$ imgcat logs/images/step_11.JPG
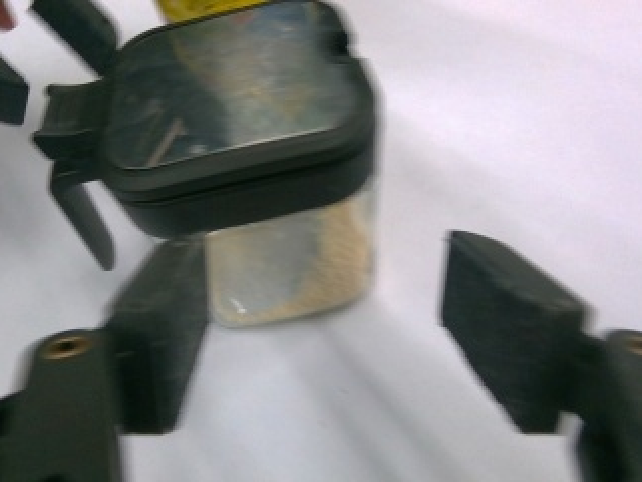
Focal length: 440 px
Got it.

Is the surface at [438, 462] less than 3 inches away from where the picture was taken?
No
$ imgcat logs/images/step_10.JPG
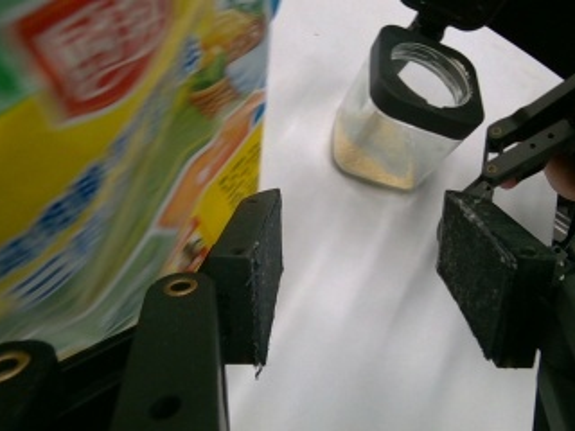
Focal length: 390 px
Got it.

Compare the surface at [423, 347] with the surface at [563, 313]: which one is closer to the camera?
The surface at [563, 313]
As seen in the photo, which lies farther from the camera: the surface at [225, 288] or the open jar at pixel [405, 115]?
The open jar at pixel [405, 115]
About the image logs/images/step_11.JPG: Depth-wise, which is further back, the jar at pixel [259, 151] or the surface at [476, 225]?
The surface at [476, 225]
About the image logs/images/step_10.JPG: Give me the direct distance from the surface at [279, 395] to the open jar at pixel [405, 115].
6.7 inches
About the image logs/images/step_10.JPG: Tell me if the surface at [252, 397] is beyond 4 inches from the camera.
Yes
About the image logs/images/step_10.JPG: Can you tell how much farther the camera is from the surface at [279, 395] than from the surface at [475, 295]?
4.8 inches
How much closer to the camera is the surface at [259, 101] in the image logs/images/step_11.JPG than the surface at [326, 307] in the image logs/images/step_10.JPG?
4.8 inches
